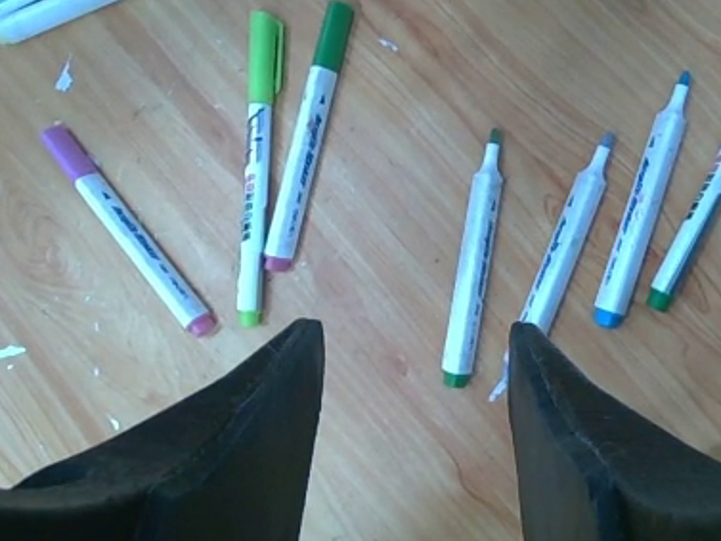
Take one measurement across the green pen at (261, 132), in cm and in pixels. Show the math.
True span ~ 13.9 cm
Opposite edges: (253, 326), (267, 15)
Span in the image = sqrt((267 - 253)**2 + (326 - 15)**2) = 311 px
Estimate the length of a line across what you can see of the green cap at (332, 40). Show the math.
True span ~ 3.0 cm
Opposite edges: (326, 67), (342, 2)
Span in the image = sqrt((342 - 326)**2 + (67 - 2)**2) = 67 px
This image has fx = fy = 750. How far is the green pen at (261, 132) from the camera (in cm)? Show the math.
Distance = focal length * true span / span in the image = 750 * 13.9 / 311 = 33.5 cm
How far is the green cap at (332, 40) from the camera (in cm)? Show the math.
Distance = focal length * true span / span in the image = 750 * 3.0 / 67 = 33.6 cm
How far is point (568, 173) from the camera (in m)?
0.322
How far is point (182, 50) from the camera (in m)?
0.348
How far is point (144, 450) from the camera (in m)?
0.083
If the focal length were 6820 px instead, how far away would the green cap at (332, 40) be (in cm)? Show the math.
Distance = focal length * true span / span in the image = 6820 * 3.0 / 67 = 305.4 cm
